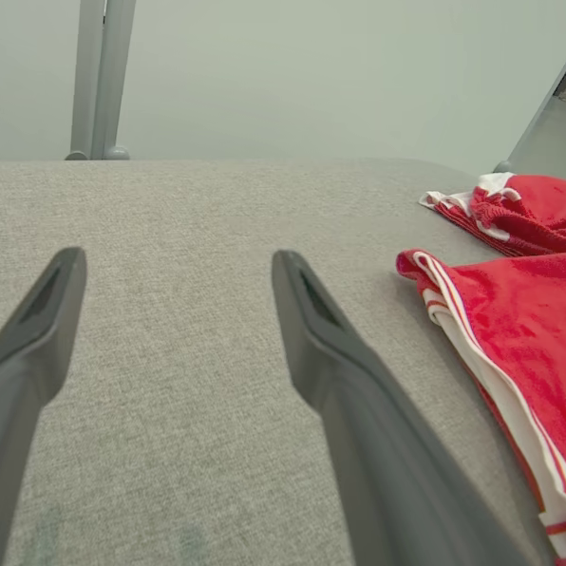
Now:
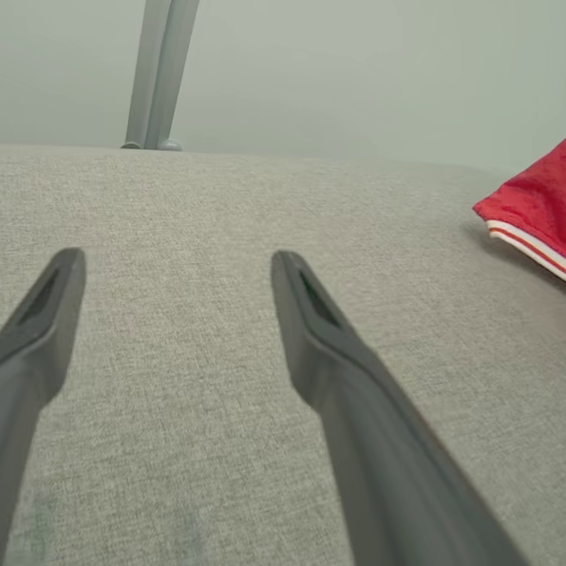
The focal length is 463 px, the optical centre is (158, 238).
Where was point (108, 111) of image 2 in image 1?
[50, 121]
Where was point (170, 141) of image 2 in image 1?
[117, 148]
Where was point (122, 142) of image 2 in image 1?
[67, 153]
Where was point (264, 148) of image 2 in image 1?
[213, 150]
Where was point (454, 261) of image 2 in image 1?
[390, 257]
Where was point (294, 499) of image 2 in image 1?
[218, 528]
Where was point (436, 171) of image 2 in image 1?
[375, 166]
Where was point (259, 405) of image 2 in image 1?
[184, 428]
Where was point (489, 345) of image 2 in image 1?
[423, 342]
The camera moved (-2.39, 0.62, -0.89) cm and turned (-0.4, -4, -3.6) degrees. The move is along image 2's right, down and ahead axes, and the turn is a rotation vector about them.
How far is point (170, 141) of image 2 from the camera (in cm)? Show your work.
Match in image 1: (117, 148)
Lens distortion: small
Without the rotation = (117, 148) rotated by (0.4, 4, 3.6) degrees = (155, 144)
Shift in x = 155 - 170 = -15 px
Pixels from centre = 155 - 158 = -3 px
Depth = (focal length * move right - pixels from centre * move ahead) / shift = (463 * (-2.39) - (-3) * (-0.89)) / (-15) = (-1106.57 - 2.67) / (-15) = -1109.24 / (-15) = 73.9 cm
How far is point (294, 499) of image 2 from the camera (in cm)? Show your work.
Match in image 1: (218, 528)
Lens distortion: small
Without the rotation = (218, 528) rotated by (0.4, 4, 3.6) degrees = (232, 531)
Shift in x = 232 - 294 = -62 px
Pixels from centre = 232 - 158 = 74 px
Depth = (focal length * move right - pixels from centre * move ahead) / shift = (463 * (-2.39) - 74 * (-0.89)) / (-62) = (-1106.57 - (-65.86)) / (-62) = -1040.71 / (-62) = 16.8 cm
